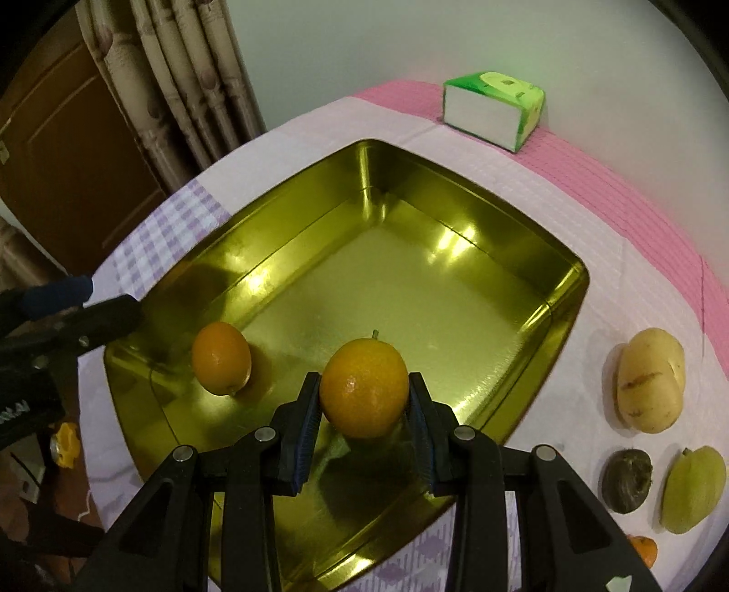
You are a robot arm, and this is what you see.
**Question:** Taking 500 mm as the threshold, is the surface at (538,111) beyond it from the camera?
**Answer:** No

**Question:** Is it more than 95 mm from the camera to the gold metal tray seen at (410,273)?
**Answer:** Yes

